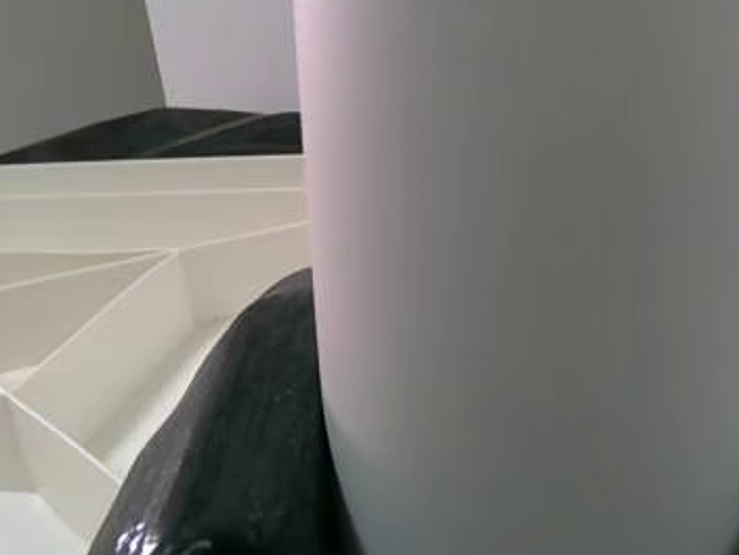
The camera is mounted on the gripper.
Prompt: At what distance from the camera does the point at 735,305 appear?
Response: About 5.4 centimetres.

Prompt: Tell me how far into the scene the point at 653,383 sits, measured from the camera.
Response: About 5.4 centimetres.

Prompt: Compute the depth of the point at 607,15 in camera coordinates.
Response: About 4.9 centimetres.

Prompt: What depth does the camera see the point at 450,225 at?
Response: About 5.4 centimetres.

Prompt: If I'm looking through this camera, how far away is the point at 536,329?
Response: About 5.4 centimetres.

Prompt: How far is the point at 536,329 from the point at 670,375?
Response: About 0.9 centimetres.

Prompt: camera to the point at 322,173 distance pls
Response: About 6.1 centimetres.

